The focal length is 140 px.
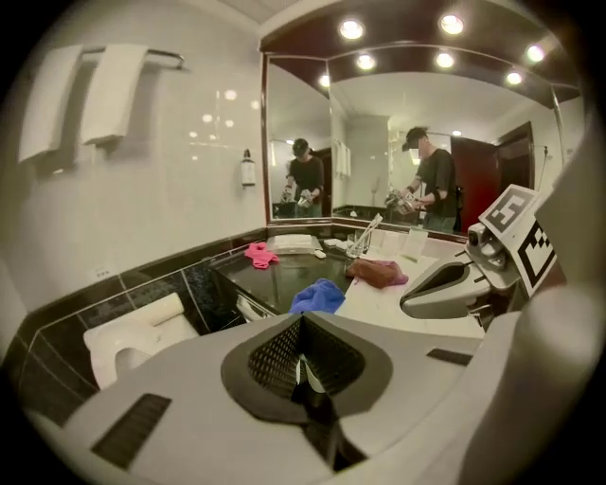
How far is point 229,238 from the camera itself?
0.623m

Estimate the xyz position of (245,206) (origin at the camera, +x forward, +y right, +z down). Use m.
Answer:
(0.663, -0.261, -0.163)

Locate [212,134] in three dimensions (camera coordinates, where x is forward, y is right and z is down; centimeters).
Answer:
(44.4, -34.8, -42.4)

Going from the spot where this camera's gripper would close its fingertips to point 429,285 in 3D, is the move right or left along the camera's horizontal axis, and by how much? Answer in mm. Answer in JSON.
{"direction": "right", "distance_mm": 154}

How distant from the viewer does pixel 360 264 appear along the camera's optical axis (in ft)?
1.519

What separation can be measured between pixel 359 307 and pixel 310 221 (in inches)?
22.28

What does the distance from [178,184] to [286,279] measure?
51.9cm

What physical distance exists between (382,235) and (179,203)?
0.897 meters

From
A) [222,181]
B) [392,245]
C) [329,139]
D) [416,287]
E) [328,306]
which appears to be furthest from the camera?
[329,139]

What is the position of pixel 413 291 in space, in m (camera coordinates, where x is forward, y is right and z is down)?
(0.148, 0.145, 0.065)

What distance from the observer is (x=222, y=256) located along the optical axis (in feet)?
1.994

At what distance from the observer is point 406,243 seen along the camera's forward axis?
59.0 cm

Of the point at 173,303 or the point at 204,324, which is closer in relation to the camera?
the point at 173,303

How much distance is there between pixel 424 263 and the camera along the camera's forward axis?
1.724 feet

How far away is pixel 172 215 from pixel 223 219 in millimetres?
213

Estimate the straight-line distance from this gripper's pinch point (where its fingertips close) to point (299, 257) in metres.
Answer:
0.533

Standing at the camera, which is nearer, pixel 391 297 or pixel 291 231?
pixel 391 297

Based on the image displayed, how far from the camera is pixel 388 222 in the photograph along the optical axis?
681mm

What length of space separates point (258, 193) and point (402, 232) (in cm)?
75.3

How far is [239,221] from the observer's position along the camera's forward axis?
648 mm

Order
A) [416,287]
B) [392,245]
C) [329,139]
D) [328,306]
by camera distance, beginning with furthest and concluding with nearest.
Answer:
[329,139] → [392,245] → [328,306] → [416,287]

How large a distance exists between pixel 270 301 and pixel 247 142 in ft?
2.264

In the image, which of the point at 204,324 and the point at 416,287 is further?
the point at 204,324

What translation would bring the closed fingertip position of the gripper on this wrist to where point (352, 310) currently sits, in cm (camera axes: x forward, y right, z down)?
(23.3, 13.3, 13.2)

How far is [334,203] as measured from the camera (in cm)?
83.9

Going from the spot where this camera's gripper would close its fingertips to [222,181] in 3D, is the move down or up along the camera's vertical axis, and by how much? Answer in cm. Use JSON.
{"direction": "up", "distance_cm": 30.3}

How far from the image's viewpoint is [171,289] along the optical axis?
17.01 inches
